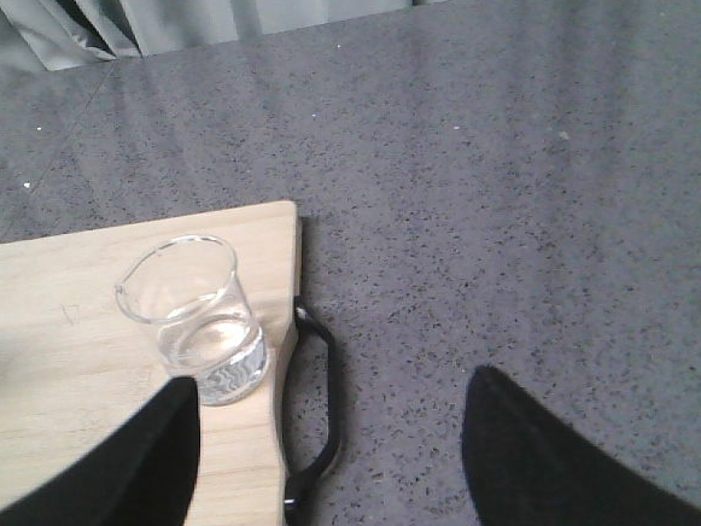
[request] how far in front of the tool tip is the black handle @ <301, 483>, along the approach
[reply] ~8.4cm
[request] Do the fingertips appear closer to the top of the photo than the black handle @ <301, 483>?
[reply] yes
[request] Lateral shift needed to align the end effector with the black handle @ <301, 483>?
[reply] 1.3cm to the left
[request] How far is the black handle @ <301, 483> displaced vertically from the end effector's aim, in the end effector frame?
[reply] 9.2cm down
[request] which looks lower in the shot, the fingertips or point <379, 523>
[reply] point <379, 523>
